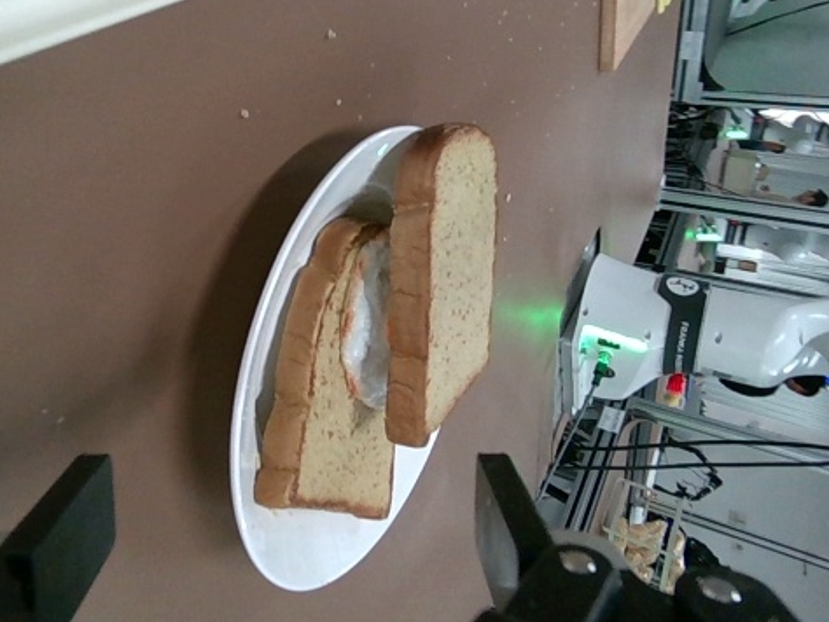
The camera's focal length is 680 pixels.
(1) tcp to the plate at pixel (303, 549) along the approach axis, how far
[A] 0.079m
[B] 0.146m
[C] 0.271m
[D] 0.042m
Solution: B
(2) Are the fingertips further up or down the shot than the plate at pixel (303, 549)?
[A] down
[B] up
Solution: B
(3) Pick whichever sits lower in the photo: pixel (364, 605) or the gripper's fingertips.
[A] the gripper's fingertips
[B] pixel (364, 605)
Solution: B
